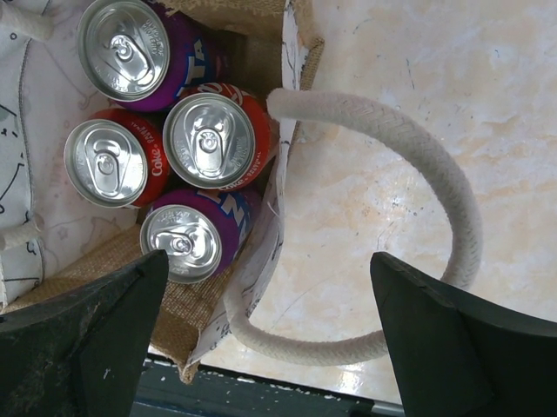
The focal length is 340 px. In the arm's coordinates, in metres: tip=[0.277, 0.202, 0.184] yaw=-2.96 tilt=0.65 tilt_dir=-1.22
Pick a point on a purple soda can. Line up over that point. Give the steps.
Purple soda can: at (142, 54)
Where the gripper would land: (279, 233)
Error right in the picture ≈ -0.077 m
Error up in the picture ≈ 0.094 m
Picture right, in the arm's axes = (cos(yaw), sin(yaw)) = (cos(-2.96), sin(-2.96)) = (-0.984, -0.181)
Picture up, in the arm's axes = (-sin(yaw), cos(yaw)) = (0.181, -0.984)
Move = error right × picture right + error up × picture up = -0.077 × (-0.984, -0.181) + 0.094 × (0.181, -0.984) = (0.093, -0.079) m
New position = tip + move = (0.277, 0.202) + (0.093, -0.079) = (0.370, 0.123) m
Distance to move = √(0.093² + (-0.079)²) = 0.122 m
Lined up before the move (within 0.02 m)? 0.122 ≥ 0.02, so no
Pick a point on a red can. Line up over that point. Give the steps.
Red can: at (115, 158)
Where the gripper would land: (279, 233)
Error right in the picture ≈ -0.100 m
Error up in the picture ≈ 0.038 m
Picture right, in the arm's axes = (cos(yaw), sin(yaw)) = (cos(-2.96), sin(-2.96)) = (-0.984, -0.181)
Picture up, in the arm's axes = (-sin(yaw), cos(yaw)) = (0.181, -0.984)
Move = error right × picture right + error up × picture up = -0.100 × (-0.984, -0.181) + 0.038 × (0.181, -0.984) = (0.105, -0.019) m
New position = tip + move = (0.277, 0.202) + (0.105, -0.019) = (0.382, 0.183) m
Distance to move = √(0.105² + (-0.019)²) = 0.107 m
Lined up before the move (within 0.02 m)? 0.107 ≥ 0.02, so no
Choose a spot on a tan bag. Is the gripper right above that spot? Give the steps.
Tan bag: at (178, 340)
Where the gripper would land: (279, 233)
Error right in the picture ≈ -0.059 m
Error up in the picture ≈ -0.068 m
Picture right, in the arm's axes = (cos(yaw), sin(yaw)) = (cos(-2.96), sin(-2.96)) = (-0.984, -0.181)
Picture up, in the arm's axes = (-sin(yaw), cos(yaw)) = (0.181, -0.984)
Move = error right × picture right + error up × picture up = -0.059 × (-0.984, -0.181) + (-0.068) × (0.181, -0.984) = (0.046, 0.078) m
New position = tip + move = (0.277, 0.202) + (0.046, 0.078) = (0.323, 0.280) m
Distance to move = √(0.046² + 0.078²) = 0.091 m
Lined up (within 0.02 m)? 0.091 ≥ 0.02, so no
